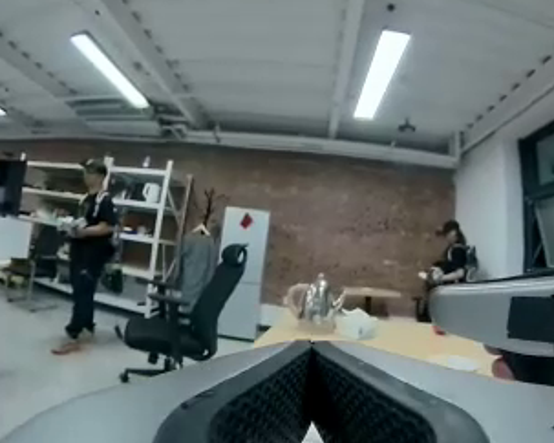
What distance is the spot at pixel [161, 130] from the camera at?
The camera is 3.82 meters from the spot at pixel [161, 130].
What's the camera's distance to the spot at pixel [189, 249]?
3.22 meters from the camera.
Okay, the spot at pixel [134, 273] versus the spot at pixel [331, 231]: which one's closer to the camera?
The spot at pixel [134, 273] is closer to the camera.
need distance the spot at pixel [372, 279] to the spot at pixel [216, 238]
2.14 meters or so.
